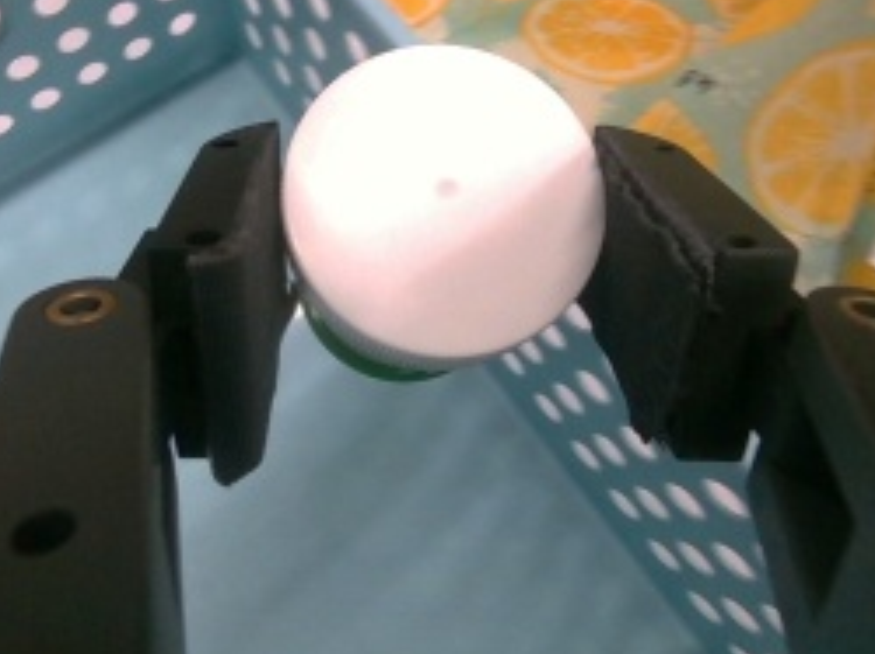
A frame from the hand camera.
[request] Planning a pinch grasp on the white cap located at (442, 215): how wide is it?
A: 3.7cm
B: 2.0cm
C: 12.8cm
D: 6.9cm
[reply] A
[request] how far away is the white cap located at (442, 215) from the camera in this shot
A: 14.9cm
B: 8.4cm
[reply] B
